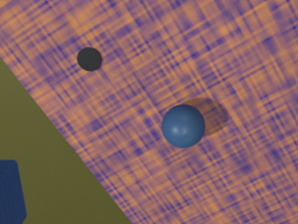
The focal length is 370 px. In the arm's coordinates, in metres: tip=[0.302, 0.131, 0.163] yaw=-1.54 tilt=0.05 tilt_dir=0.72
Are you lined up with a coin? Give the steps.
Coin: pixel (89, 59)
Where the gripper would land: (193, 30)
Gap right in the picture ~ -0.093 m
Gap up in the picture ~ -0.027 m
Picture right, in the arm's axes = (cos(yaw), sin(yaw)) = (cos(-1.54), sin(-1.54)) = (0.031, -1.000)
Picture up, in the arm's axes = (-sin(yaw), cos(yaw)) = (1.000, 0.031)
Move = gap right * picture right + gap up * picture up = -0.093 * (0.031, -1.000) + (-0.027) * (1.000, 0.031) = (-0.030, 0.092) m
Goal = tip + move = (0.302, 0.131) + (-0.030, 0.092) = (0.272, 0.223) m
Distance to move = sqrt((-0.030)**2 + 0.092**2) = 0.097 m
Lined up (within 0.02 m)? 0.097 >= 0.02, so no
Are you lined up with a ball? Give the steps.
Ball: pixel (183, 126)
Where the gripper would land: (193, 30)
Gap right in the picture ~ -0.006 m
Gap up in the picture ~ -0.074 m
Picture right, in the arm's axes = (cos(yaw), sin(yaw)) = (cos(-1.54), sin(-1.54)) = (0.031, -1.000)
Picture up, in the arm's axes = (-sin(yaw), cos(yaw)) = (1.000, 0.031)
Move = gap right * picture right + gap up * picture up = -0.006 * (0.031, -1.000) + (-0.074) * (1.000, 0.031) = (-0.074, 0.004) m
Goal = tip + move = (0.302, 0.131) + (-0.074, 0.004) = (0.228, 0.135) m
Distance to move = sqrt((-0.074)**2 + 0.004**2) = 0.074 m
Lined up (within 0.02 m)? 0.074 >= 0.02, so no
